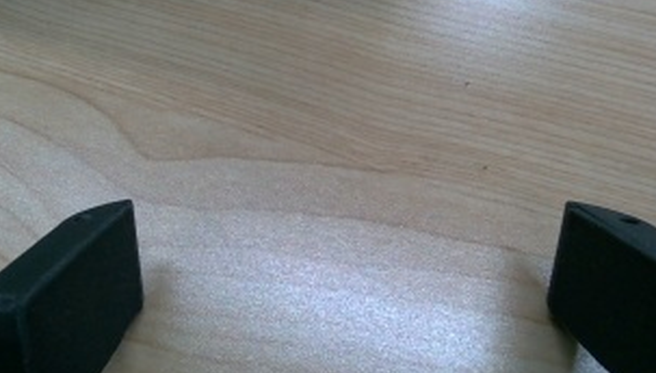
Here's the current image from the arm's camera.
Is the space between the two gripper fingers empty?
Yes, there is nothing between the fingers but the bare surface.

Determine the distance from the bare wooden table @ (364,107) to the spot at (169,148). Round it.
2 inches

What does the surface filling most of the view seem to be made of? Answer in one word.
Wood

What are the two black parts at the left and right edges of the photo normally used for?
They are gripper fingers, normally used for grasping and holding objects.

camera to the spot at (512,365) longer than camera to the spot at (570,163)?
nope

